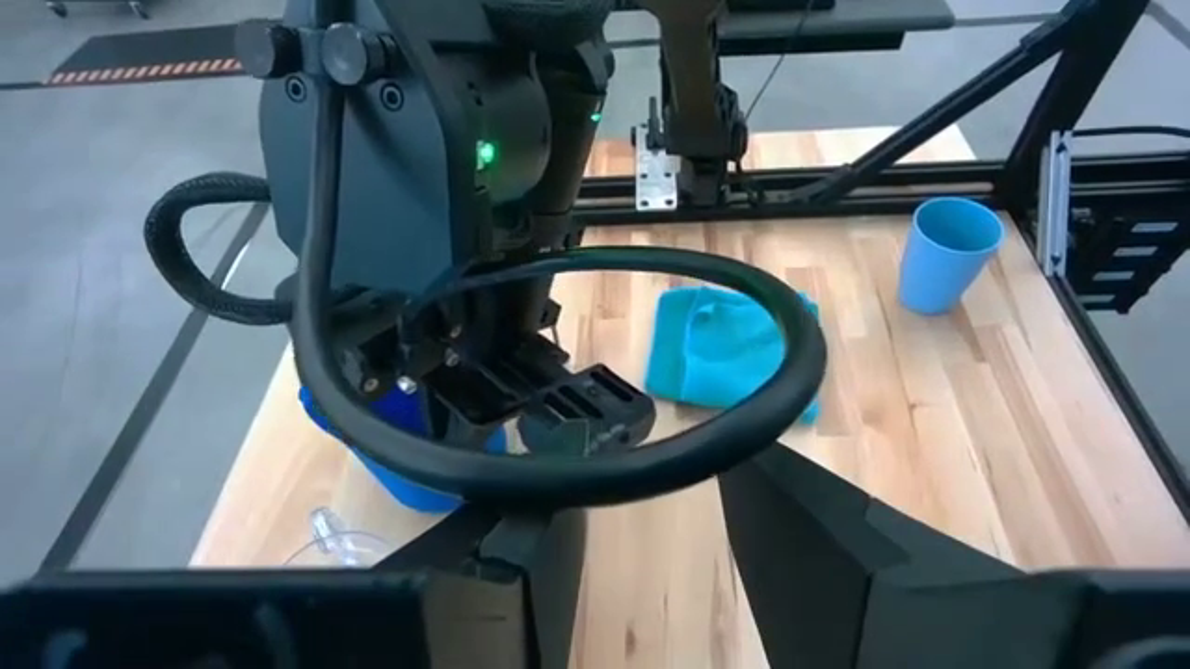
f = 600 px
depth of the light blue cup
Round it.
55 centimetres

